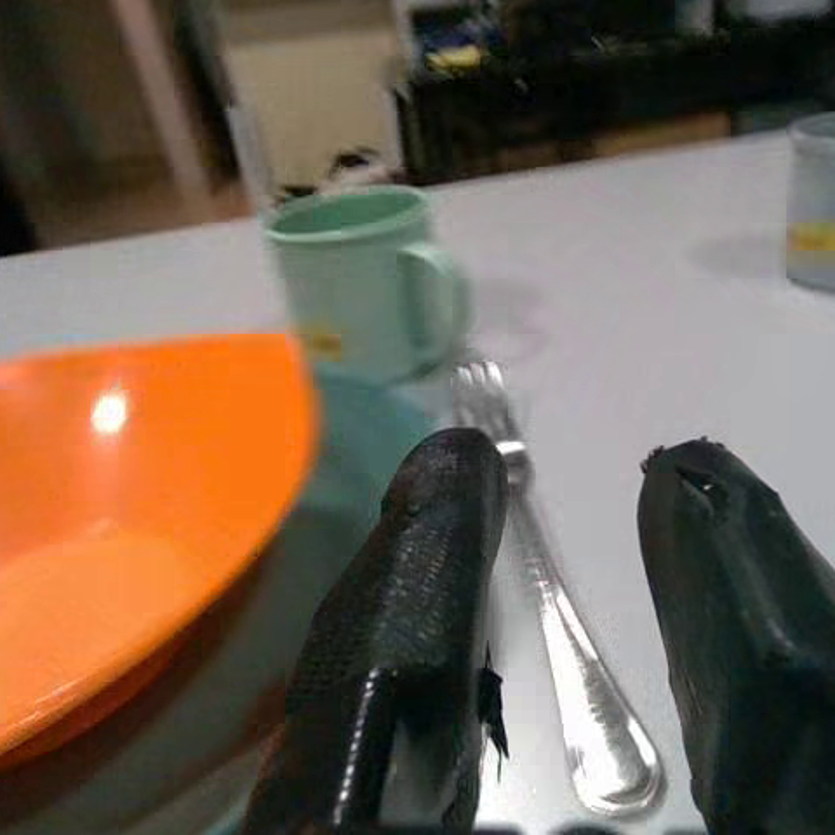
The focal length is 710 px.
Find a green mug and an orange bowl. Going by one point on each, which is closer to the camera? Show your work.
Green mug: pixel (359, 280), depth ≈ 31.7 cm
Orange bowl: pixel (110, 505), depth ≈ 23.9 cm
Comparison: 23.9 < 31.7
Closer: orange bowl
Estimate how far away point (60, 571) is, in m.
0.227
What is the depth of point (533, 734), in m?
0.173
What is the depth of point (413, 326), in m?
0.338
